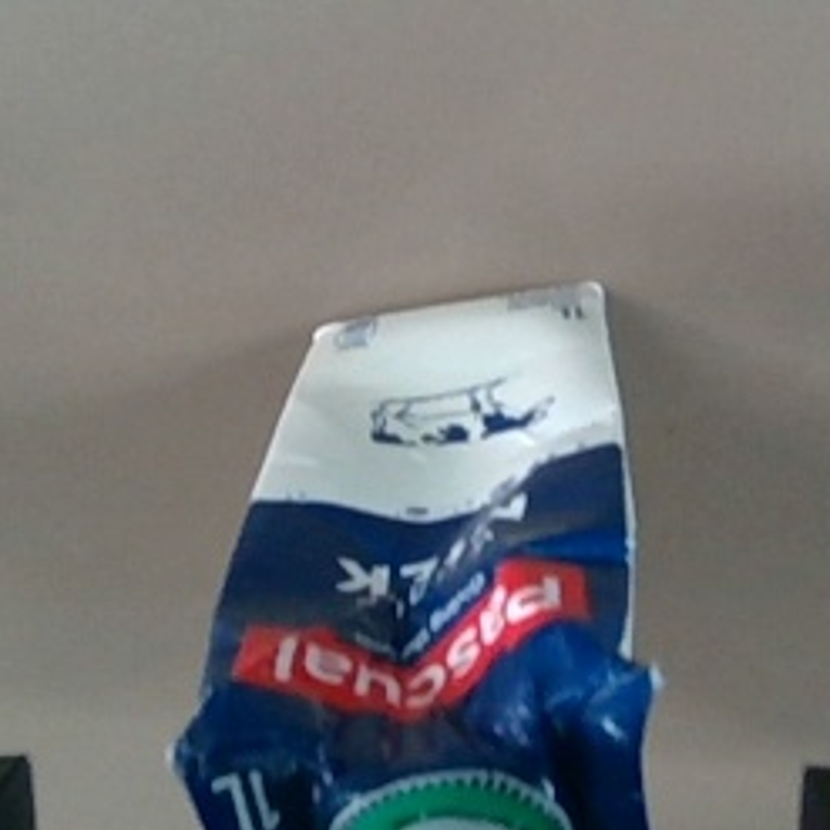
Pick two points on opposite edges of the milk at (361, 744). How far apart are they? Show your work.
True span ≈ 5.8 cm
Opposite edges: (180, 771), (649, 703)
Span in the image = √((649 - 180)² + (771 - 703)²) = 474 px
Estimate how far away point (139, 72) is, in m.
0.320
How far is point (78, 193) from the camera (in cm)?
32.8
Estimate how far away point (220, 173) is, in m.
0.326
